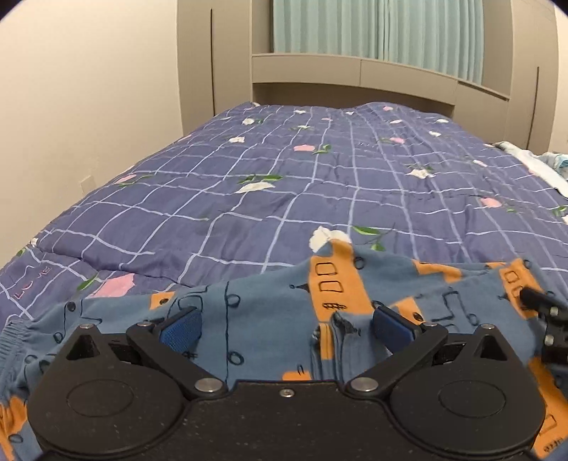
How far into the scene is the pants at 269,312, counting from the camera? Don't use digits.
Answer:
Seventeen centimetres.
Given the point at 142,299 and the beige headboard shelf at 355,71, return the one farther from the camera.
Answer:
The beige headboard shelf at 355,71.
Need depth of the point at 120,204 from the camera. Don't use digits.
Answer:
Thirty centimetres.
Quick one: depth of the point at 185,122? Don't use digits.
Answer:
One hundred seventy-two centimetres.
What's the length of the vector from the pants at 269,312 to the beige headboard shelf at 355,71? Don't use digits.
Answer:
One hundred seventy-three centimetres.
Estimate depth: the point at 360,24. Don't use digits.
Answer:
One hundred forty-nine centimetres.
